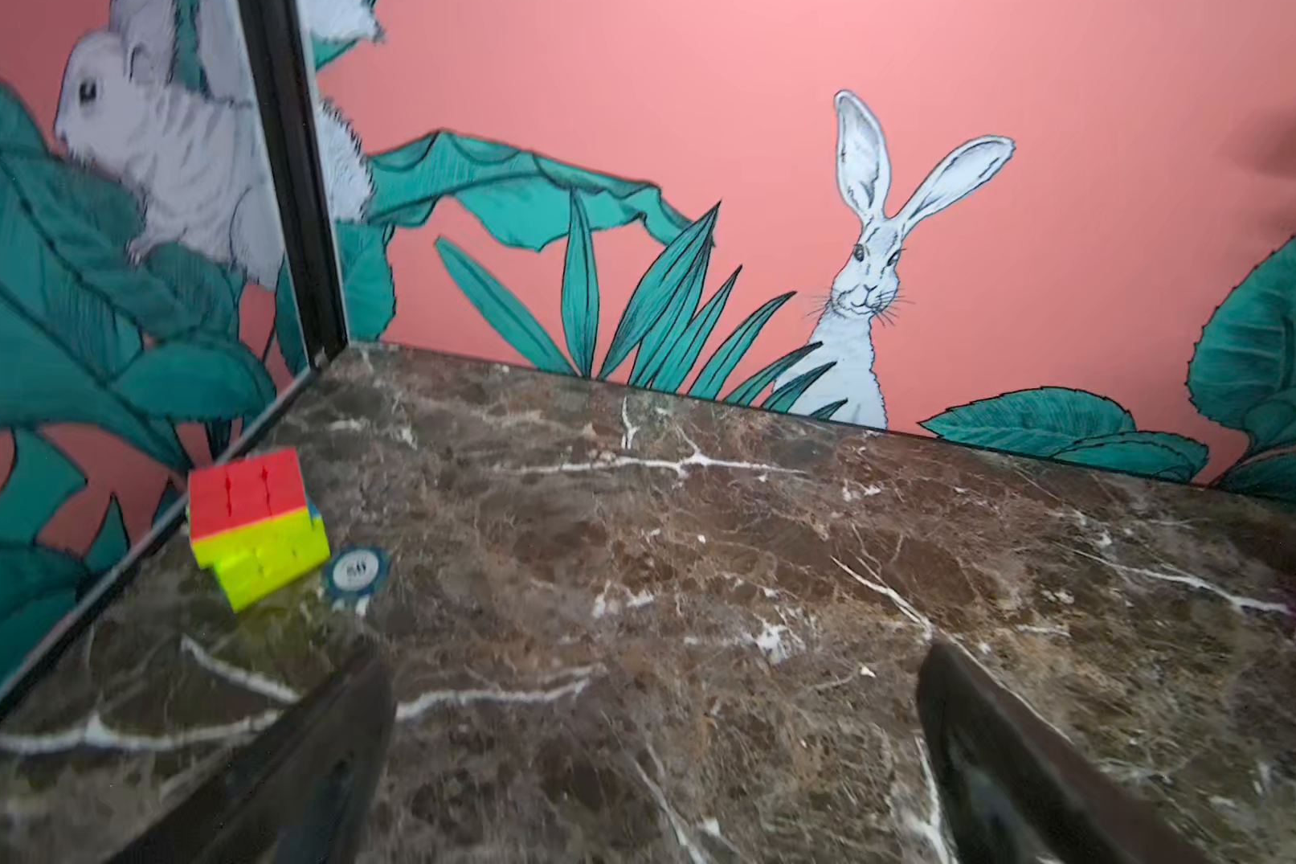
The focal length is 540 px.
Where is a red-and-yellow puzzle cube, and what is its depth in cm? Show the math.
Location: (255, 524)
Edge pixels: (229, 463), (276, 588)
Apparent size = √((276 - 229)² + (588 - 463)²) = 134 px
True size ≈ 7.6 cm
Depth = focal length × true size / apparent size = 540 × 7.6 / 134 = 30.6 cm
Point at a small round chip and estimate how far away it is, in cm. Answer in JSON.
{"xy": [355, 568], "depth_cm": 34.9}
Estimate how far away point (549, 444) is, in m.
0.474
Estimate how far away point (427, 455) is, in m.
0.441
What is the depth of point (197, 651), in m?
0.296
